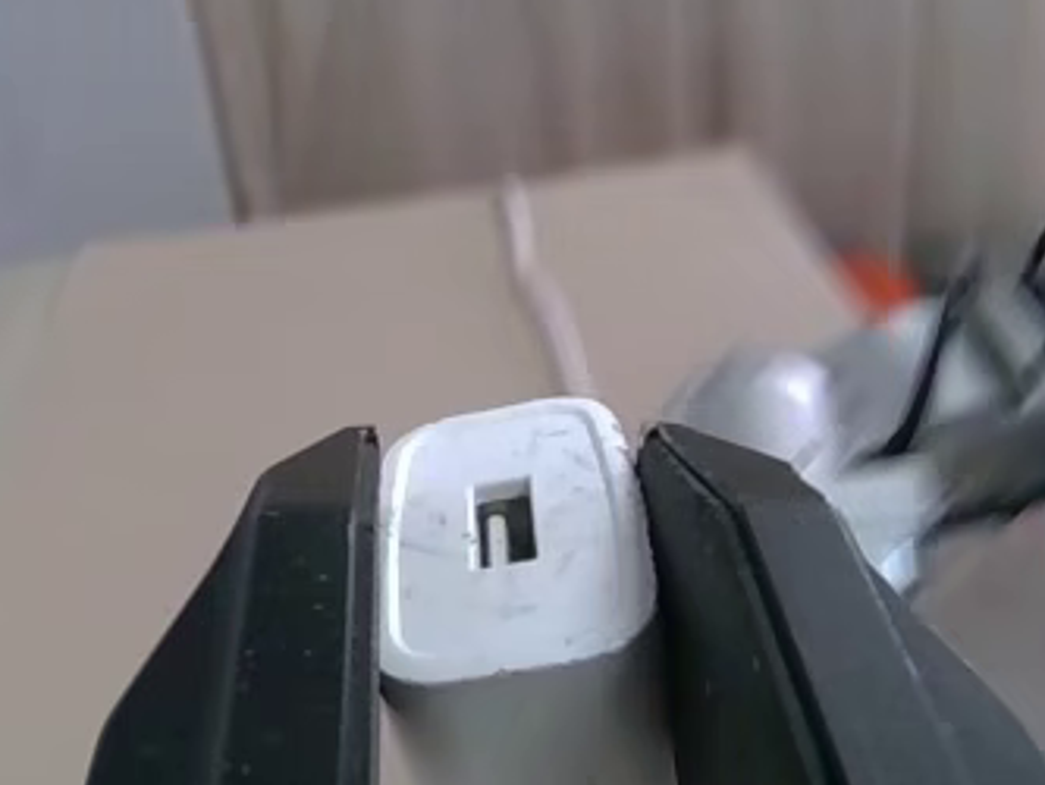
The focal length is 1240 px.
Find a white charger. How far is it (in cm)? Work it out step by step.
Pixel: (541, 704)
Opposite edges: (409, 763), (663, 722)
Span in the image = √((663 - 409)² + (763 - 722)²) = 257 px
Actual span ≈ 1.8 cm
Depth = focal length × actual span / span in the image = 1240 × 1.8 / 257 = 8.7 cm
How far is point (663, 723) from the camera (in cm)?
8.6
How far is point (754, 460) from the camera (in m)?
0.090
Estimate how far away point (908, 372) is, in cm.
34.6
